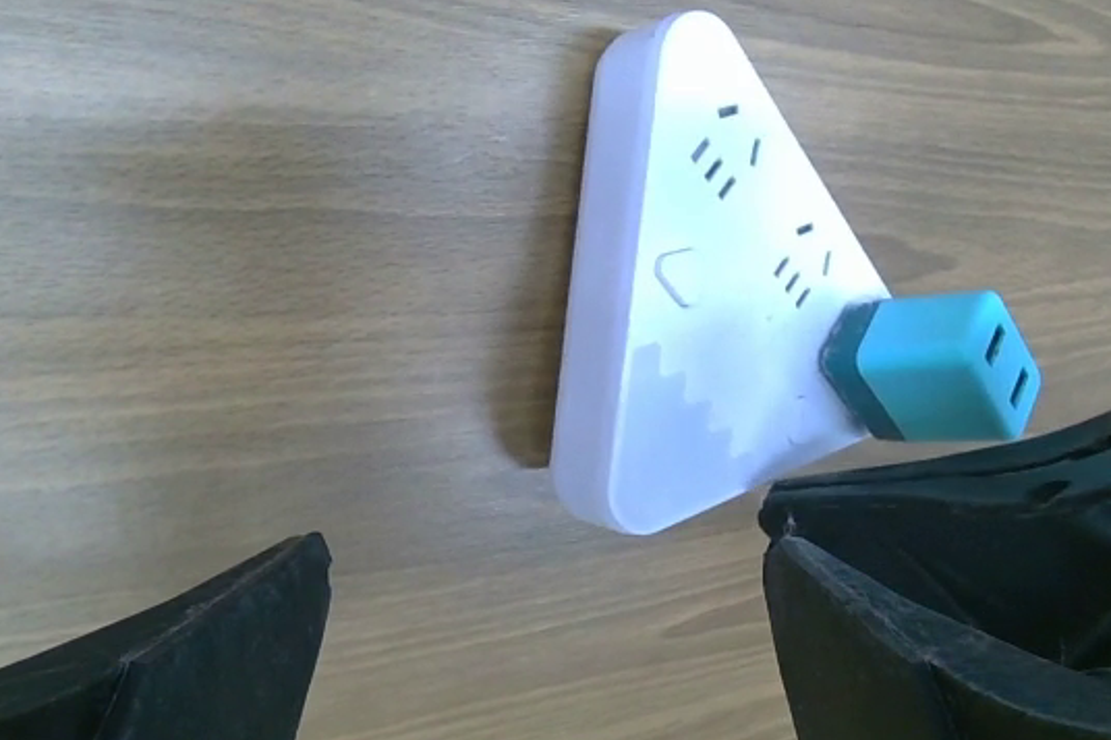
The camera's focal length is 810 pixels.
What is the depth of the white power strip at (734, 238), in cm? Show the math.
Physical span ≈ 11.7 cm
Edge pixels: (703, 508), (754, 69)
Span in pixels = sqrt((754 - 703)^2 + (508 - 69)^2) = 442 px
Distance = focal length * physical span / span in pixels = 810 * 11.7 / 442 = 21.4 cm
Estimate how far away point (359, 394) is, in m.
0.224
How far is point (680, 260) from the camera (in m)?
0.208
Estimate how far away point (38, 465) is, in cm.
19.7
